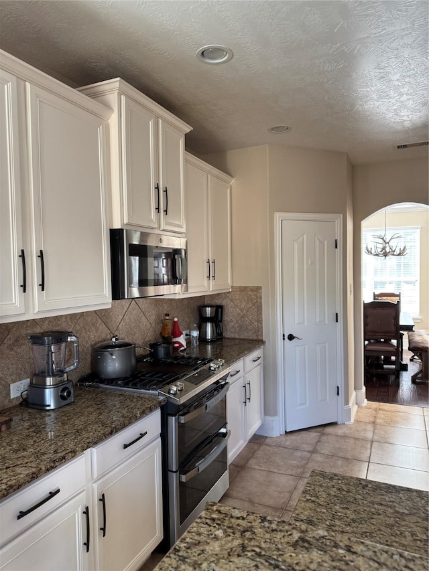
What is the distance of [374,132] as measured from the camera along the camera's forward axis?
349 cm

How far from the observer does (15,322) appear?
2.01m

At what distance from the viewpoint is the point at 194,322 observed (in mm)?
3904

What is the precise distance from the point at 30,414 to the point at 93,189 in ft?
3.77

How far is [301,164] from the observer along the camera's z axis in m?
3.88

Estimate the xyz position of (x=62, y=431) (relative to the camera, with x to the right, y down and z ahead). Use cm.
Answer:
(-64, 62, 168)

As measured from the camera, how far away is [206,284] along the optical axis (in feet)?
11.4

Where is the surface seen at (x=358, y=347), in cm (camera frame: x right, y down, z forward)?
(170, 73, 468)

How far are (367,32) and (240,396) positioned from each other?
2.56 meters

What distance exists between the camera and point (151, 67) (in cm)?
227

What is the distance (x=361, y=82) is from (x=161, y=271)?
1765 mm

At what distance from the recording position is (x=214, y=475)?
260cm

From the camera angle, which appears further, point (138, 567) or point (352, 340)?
point (352, 340)

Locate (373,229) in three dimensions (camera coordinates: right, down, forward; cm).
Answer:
(370, -131, 928)

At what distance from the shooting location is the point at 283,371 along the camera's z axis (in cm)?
387

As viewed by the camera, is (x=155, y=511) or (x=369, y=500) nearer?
(x=369, y=500)

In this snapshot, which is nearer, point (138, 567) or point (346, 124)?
point (138, 567)

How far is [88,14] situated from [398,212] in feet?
28.5

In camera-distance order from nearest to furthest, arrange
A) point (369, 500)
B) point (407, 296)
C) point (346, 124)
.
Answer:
1. point (369, 500)
2. point (346, 124)
3. point (407, 296)

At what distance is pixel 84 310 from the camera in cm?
201

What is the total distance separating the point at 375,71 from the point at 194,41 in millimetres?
1130

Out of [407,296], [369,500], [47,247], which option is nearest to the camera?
[369,500]

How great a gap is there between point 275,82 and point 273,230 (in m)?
1.52
